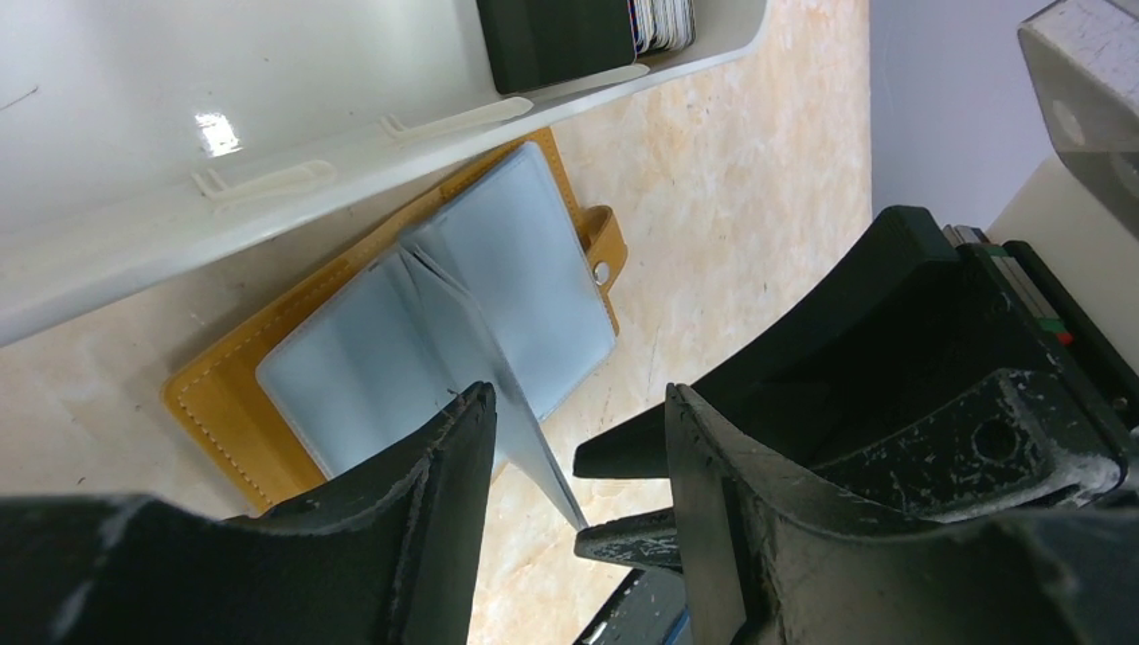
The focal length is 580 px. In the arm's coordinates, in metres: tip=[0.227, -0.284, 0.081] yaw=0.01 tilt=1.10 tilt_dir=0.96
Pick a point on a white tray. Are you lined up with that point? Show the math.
White tray: pixel (195, 124)
Going straight down, the gripper lands at: (452, 376)
Error right in the image ≈ -0.067 m
Error up in the image ≈ 0.068 m
Image right, in the arm's axes = (cos(yaw), sin(yaw)) = (cos(0.01), sin(0.01)) = (1.000, 0.010)
Image up, in the arm's axes = (-sin(yaw), cos(yaw)) = (-0.010, 1.000)
Move = error right × image right + error up × image up = -0.067 × (1.000, 0.010) + 0.068 × (-0.010, 1.000) = (-0.068, 0.067) m
Goal = tip + move = (0.227, -0.284) + (-0.068, 0.067) = (0.159, -0.217) m
Length of the move = √((-0.068)² + 0.067²) = 0.095 m
Lined up (within 0.02 m)? 0.095 ≥ 0.02, so no
